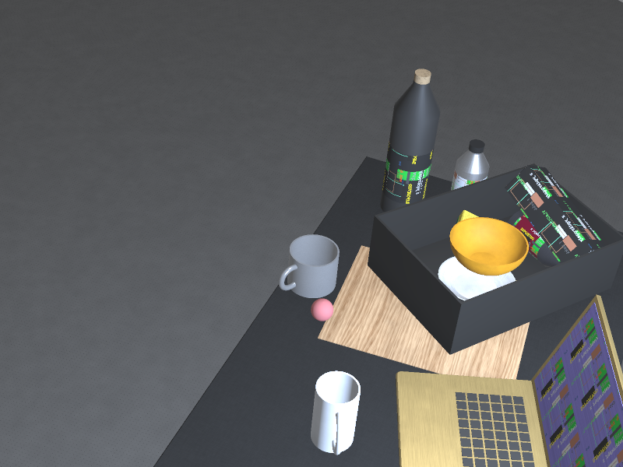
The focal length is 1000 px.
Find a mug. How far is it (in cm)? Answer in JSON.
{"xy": [311, 275], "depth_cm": 177.0}
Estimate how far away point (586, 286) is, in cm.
182.6
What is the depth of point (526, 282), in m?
1.709
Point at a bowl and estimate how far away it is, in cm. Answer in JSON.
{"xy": [488, 246], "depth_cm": 182.4}
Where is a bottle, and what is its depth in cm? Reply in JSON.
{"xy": [410, 144], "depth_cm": 188.6}
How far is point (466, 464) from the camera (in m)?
1.523
